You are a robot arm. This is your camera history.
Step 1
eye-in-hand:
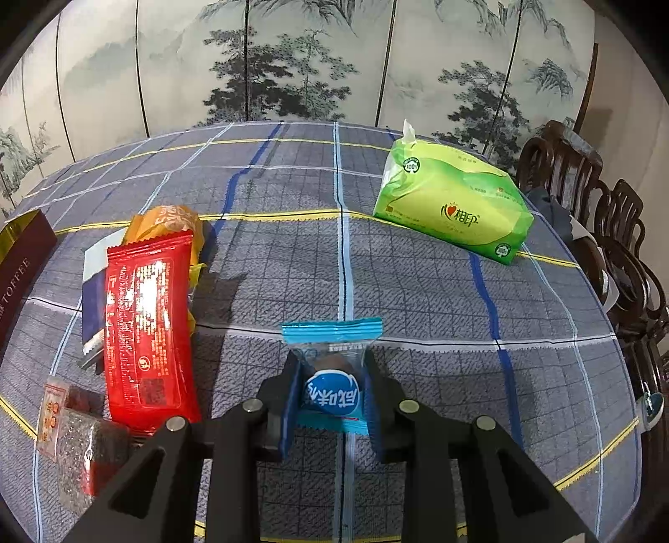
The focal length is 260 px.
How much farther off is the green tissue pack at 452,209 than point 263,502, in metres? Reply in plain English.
The green tissue pack at 452,209 is 0.093 metres farther back.
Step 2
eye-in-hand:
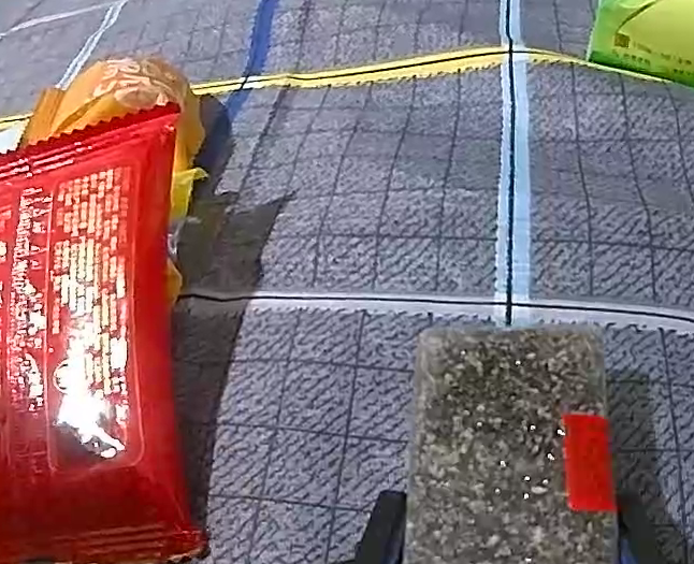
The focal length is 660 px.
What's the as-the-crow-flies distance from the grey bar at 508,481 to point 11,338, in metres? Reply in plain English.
Somewhere around 0.119 metres.
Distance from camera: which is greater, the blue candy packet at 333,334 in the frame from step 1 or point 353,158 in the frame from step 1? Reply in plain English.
Point 353,158 in the frame from step 1 is more distant.
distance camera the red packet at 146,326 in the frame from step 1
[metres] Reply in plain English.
Maybe 0.101 metres.
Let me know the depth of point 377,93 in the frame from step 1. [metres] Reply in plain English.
Roughly 0.738 metres from the viewpoint.
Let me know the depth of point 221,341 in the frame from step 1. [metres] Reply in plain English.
About 0.130 metres from the camera.
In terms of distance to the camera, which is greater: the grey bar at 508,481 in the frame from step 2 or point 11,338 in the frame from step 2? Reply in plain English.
I think point 11,338 in the frame from step 2.
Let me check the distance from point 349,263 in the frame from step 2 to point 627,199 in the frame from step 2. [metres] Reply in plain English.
It's about 0.079 metres.
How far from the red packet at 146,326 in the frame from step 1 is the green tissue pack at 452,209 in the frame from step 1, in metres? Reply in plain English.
Looks like 0.212 metres.
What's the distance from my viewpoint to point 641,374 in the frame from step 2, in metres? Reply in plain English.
Maybe 0.136 metres.
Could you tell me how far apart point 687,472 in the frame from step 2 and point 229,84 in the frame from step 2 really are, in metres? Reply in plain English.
roughly 0.211 metres
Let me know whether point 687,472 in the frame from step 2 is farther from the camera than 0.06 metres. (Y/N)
Y.
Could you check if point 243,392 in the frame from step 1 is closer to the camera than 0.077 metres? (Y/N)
N.
